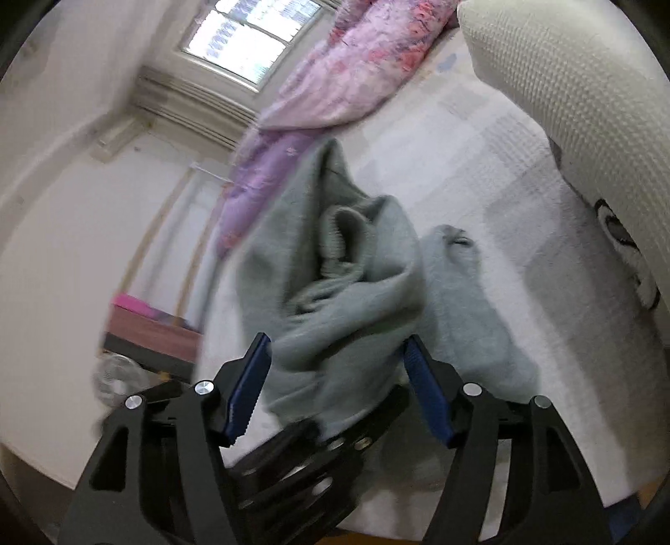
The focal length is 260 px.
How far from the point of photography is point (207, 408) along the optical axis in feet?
0.23

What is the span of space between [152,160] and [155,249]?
4.735 feet

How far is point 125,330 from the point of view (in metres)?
1.34

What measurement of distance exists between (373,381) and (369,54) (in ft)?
2.15

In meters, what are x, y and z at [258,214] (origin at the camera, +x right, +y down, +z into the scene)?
(-0.274, -0.237, 0.946)

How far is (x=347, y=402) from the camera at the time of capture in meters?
0.13

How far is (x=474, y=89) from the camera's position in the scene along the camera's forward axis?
27.5cm

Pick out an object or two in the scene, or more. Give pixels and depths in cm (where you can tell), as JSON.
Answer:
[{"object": "floor fan", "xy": [117, 377], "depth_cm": 115.2}, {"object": "white waffle-knit cloth", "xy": [565, 84]}, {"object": "window", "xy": [251, 37]}, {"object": "bunched sweatshirt", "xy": [344, 293]}]

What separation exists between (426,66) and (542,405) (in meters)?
0.64

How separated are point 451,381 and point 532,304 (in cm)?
12.5

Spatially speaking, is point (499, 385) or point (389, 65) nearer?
point (499, 385)

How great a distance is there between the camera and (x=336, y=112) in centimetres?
58.3

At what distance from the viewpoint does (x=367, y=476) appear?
199 mm

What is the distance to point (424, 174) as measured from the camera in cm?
31.0

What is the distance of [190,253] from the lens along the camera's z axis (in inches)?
90.34

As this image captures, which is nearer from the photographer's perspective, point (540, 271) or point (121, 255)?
point (540, 271)

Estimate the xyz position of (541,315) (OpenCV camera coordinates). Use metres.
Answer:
(0.149, 0.027, 0.143)

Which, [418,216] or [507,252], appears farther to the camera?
[418,216]
